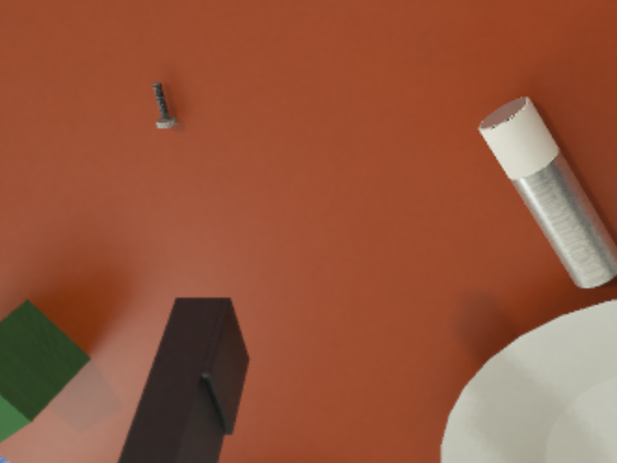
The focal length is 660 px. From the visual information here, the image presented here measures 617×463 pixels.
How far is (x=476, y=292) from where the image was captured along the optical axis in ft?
0.811

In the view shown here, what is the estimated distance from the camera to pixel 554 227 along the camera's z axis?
0.665 feet

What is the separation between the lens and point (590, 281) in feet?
0.681

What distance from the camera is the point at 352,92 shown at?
0.733 feet

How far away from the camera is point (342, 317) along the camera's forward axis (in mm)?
276

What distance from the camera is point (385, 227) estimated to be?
0.809 ft
